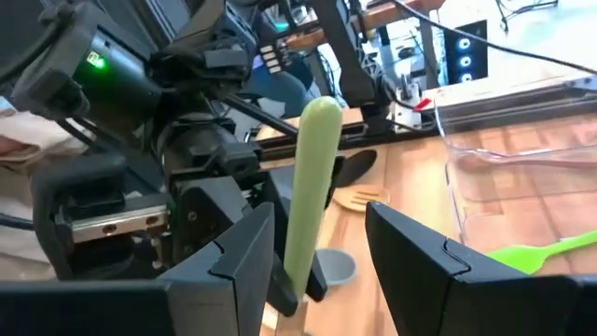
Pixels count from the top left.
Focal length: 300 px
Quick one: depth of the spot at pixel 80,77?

approximately 0.180 m

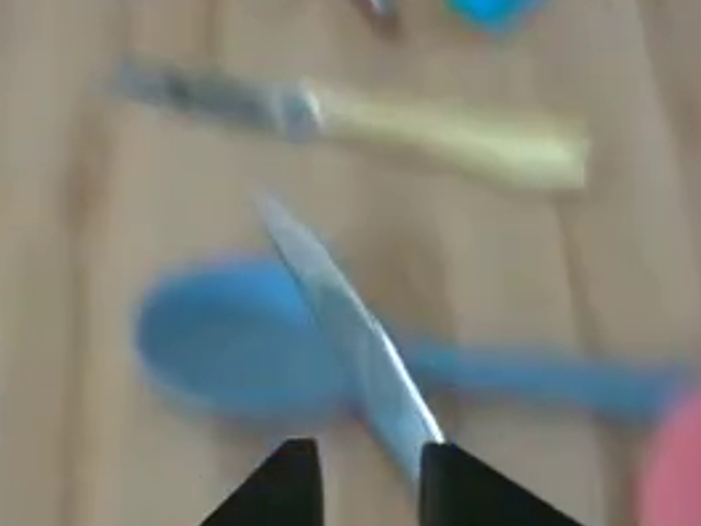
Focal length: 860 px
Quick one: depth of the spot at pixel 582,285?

approximately 0.320 m

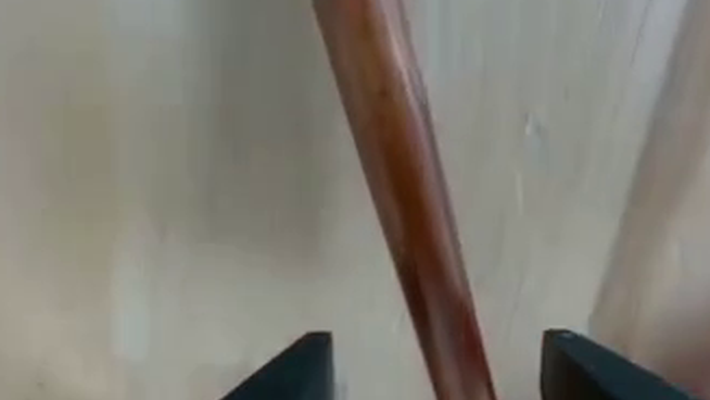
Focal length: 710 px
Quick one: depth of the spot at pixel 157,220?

approximately 0.119 m

